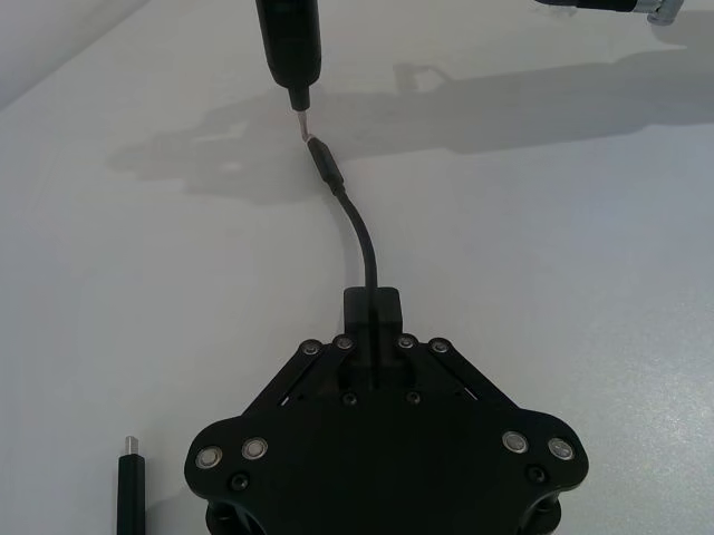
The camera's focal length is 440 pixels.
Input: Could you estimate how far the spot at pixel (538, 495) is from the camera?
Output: 93 millimetres
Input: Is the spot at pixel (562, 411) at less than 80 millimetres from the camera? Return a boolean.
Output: false
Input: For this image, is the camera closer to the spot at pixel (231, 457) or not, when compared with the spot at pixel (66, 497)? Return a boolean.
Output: true
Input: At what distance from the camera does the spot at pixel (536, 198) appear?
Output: 234 millimetres
